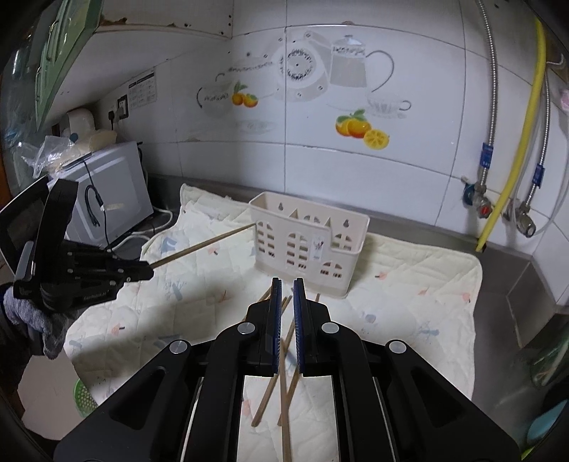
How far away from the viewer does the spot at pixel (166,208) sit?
The spot at pixel (166,208) has a depth from the camera of 25.9 inches.
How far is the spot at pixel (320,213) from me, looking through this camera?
The spot at pixel (320,213) appears at a camera distance of 14.7 inches.
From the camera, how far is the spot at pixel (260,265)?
The spot at pixel (260,265) sits 16.8 inches from the camera.
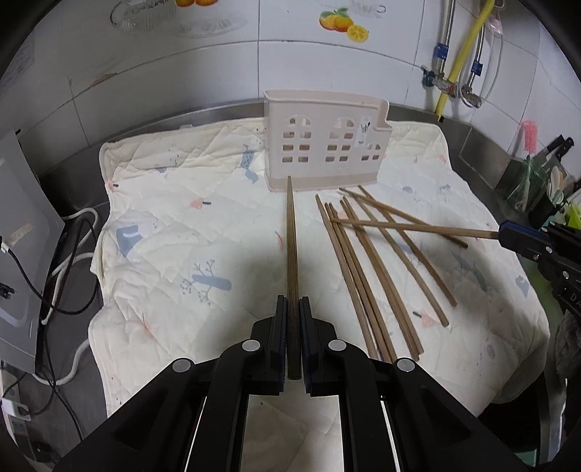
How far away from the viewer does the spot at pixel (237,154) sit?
The spot at pixel (237,154) has a depth from the camera of 13.5 inches.
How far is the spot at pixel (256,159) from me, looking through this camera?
The spot at pixel (256,159) appears at a camera distance of 14.0 inches.
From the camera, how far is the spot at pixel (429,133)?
The spot at pixel (429,133) sits 16.4 inches from the camera.
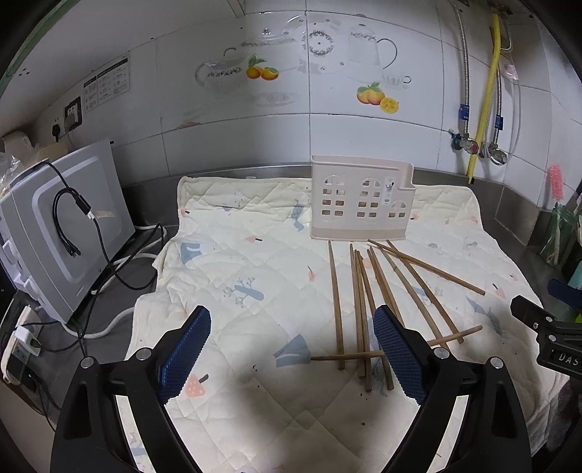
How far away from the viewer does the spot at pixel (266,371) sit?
The spot at pixel (266,371) has a depth from the camera of 8.2 inches.
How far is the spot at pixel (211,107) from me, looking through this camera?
The spot at pixel (211,107) appears at a camera distance of 14.9 inches.
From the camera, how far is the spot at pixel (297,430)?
The spot at pixel (297,430) sits 6.0 inches from the camera.
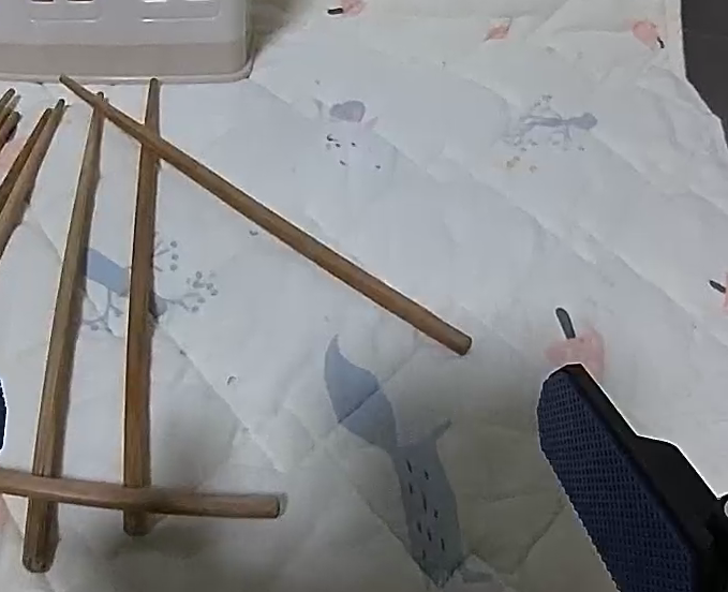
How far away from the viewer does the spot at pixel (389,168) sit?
The spot at pixel (389,168) has a depth from the camera of 11.7 inches.
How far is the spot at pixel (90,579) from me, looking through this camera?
The spot at pixel (90,579) appears at a camera distance of 6.6 inches.
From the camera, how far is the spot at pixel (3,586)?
The spot at pixel (3,586) sits 6.3 inches from the camera.
